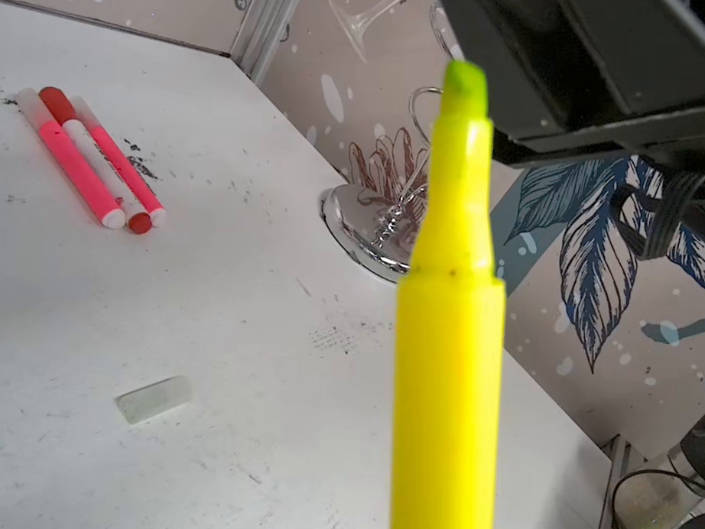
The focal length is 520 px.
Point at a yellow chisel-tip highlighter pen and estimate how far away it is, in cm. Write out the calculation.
Position in the image: (451, 292)
Edge pixels: (394, 418), (497, 421)
Size in pixels = sqrt((497 - 394)**2 + (421 - 418)**2) = 103 px
True size ~ 1.4 cm
Distance from the camera = focal length * true size / size in pixels = 520 * 1.4 / 103 = 7.1 cm
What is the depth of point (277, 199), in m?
0.539
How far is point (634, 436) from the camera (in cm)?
65.7
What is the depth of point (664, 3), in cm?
8.5
